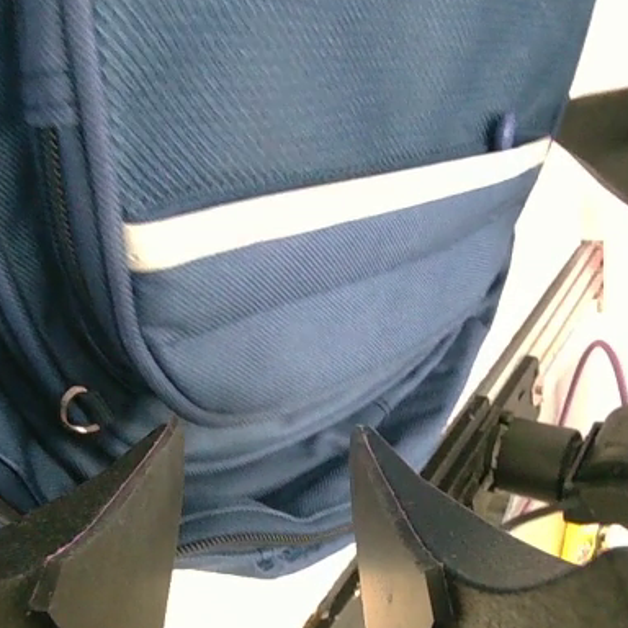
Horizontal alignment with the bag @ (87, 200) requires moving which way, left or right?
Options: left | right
left
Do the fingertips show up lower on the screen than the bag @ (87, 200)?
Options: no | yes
yes
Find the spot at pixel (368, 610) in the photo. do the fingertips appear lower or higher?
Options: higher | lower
higher
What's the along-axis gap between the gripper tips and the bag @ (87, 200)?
1.4 cm
